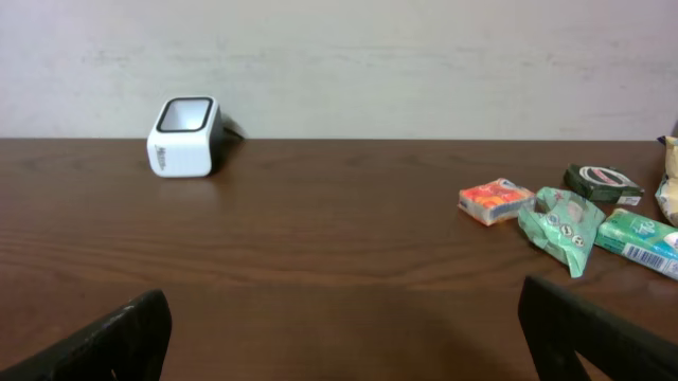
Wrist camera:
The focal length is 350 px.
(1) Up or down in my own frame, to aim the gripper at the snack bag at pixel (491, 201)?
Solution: down
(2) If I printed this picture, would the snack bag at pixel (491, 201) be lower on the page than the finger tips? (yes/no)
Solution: no
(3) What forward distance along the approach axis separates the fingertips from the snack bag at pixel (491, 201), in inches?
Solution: 11.0 in
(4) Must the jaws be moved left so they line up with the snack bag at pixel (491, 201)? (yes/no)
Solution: no
